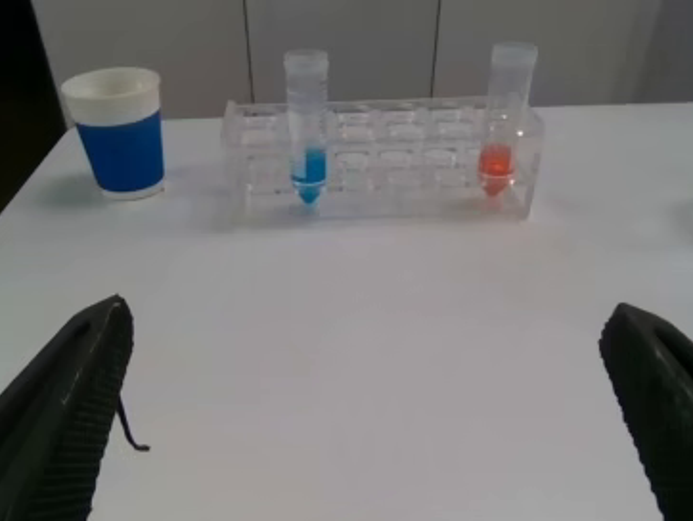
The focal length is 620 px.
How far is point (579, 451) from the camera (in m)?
0.310
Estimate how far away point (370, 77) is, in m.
1.348
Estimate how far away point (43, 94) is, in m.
2.946
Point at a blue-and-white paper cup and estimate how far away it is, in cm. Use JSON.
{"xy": [121, 117], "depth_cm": 48.0}
